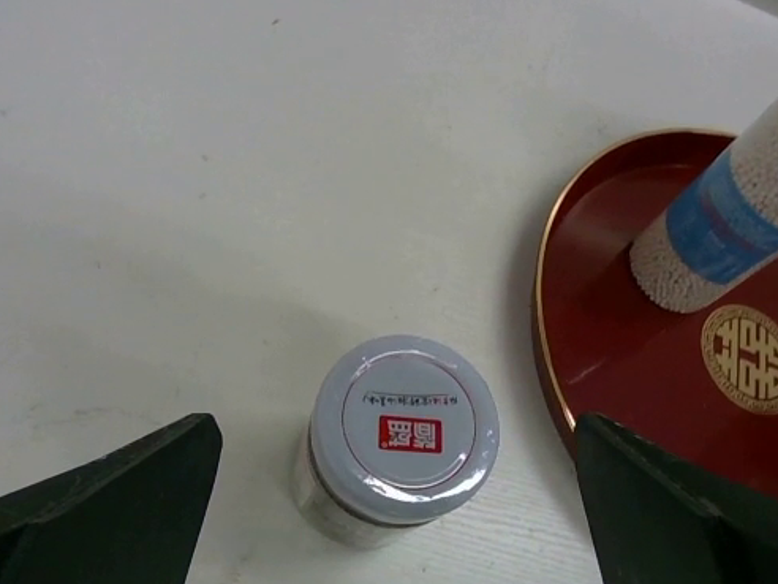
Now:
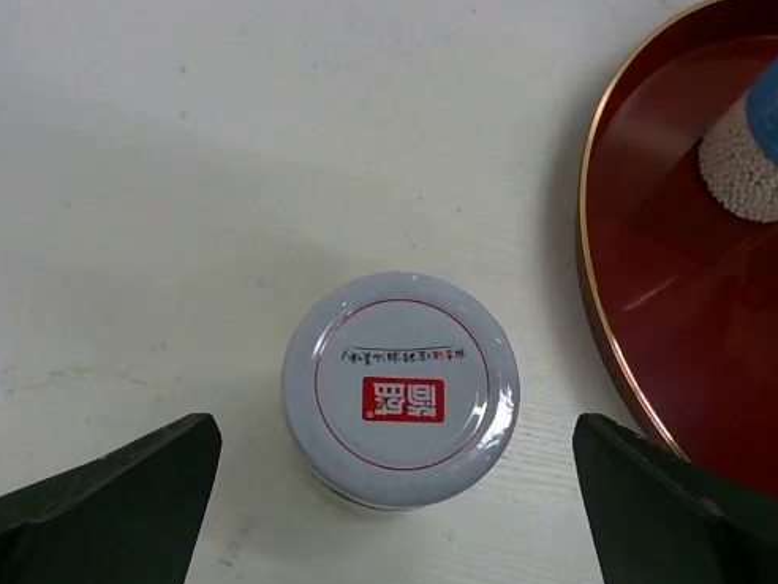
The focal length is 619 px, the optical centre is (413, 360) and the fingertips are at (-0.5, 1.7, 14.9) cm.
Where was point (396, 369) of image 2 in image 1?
[405, 410]
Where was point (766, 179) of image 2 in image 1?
[682, 278]
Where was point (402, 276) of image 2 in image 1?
[408, 338]
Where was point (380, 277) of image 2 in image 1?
[391, 338]
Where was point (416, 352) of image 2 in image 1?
[420, 397]
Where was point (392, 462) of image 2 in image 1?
[401, 483]
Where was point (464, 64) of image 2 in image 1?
[442, 169]
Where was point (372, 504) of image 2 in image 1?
[382, 518]
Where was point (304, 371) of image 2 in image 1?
[333, 408]
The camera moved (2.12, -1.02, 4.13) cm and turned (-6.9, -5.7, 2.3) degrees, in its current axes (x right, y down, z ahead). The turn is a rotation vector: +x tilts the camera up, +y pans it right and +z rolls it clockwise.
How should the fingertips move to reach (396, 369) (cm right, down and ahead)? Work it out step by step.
In image 1: (405, 410)
Lens distortion: small
With the camera's turn undone = (405, 410) rotated by (6.9, 5.7, -2.3) degrees = (467, 334)
Disparity in x = 467 − 396 = 71 px
Pixels from centre = 467 − 413 = 54 px
Depth = (focal length × move right − pixels from centre × move ahead) / disparity = (619 × 2.12 − 54 × 4.13) / 71 = (1312.28 − 223.02) / 71 = 1089.26 / 71 = 15.3 cm
Right of the camera = (x − centre x) × depth / focal length = (396 − 413) × 15.3 / 619 = -0.4 cm
Down from the camera = (y − centre y) × depth / focal length = (369 − 360) × 15.3 / 619 = 0.2 cm
Offset = (right, down, depth) − fingertips = (-0.4, 0.2, 15.3) − (-0.5, 1.7, 14.9) = (0.1, -1.5, 0.4) cm
Is that point where the fingertips would close? maybe
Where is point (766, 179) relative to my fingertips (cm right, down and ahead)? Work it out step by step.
In image 1: (682, 278)
Lens distortion: small
With the camera's turn undone = (682, 278) rotated by (6.9, 5.7, -2.3) degrees = (762, 181)
Disparity in x = 762 − 766 = -4 px, too small to triangulate
Estimated depth ≈ 27.0 cm
Right of the camera ≈ 15.6 cm
Down from the camera ≈ -8.0 cm
Offset = (right, down, depth) − fingertips = (15.6, -8.0, 27.0) − (-0.5, 1.7, 14.9) = (16.1, -9.7, 12.1) cm
Is that point where the fingertips would close? no
